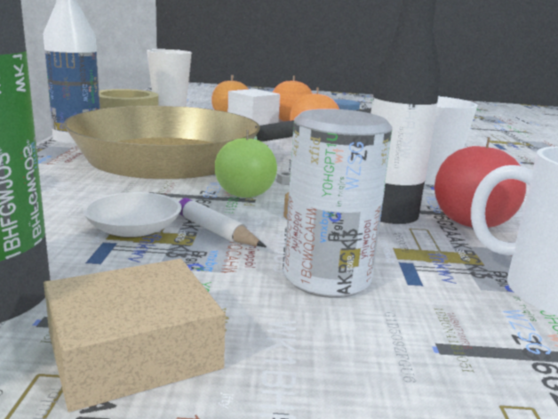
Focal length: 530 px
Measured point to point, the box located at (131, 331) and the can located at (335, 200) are 0.15 meters apart.
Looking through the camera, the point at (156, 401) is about 0.26 meters away.
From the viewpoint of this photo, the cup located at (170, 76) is 0.89 meters away.
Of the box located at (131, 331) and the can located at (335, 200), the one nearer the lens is the box.
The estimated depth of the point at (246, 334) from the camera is 0.32 meters.
